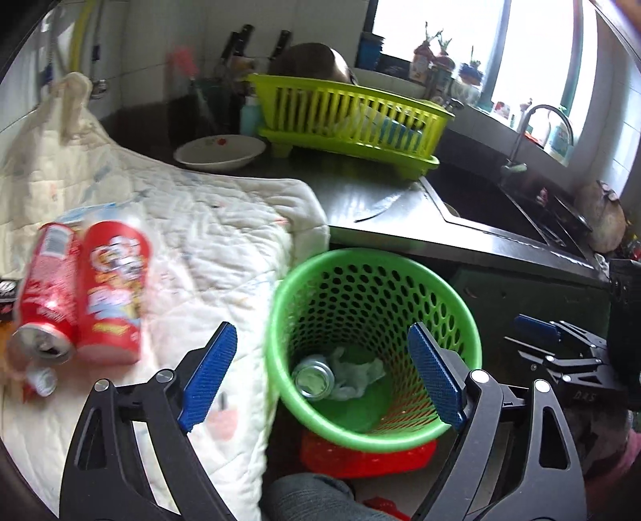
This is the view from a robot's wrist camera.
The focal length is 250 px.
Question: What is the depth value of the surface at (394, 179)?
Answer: 19.8 in from the camera.

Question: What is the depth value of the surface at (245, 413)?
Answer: 6.0 in from the camera.

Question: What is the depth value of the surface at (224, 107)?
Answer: 21.7 in from the camera.

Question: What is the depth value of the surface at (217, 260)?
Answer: 9.6 in from the camera.

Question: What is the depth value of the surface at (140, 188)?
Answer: 12.3 in from the camera.

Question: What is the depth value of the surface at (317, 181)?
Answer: 17.0 in from the camera.

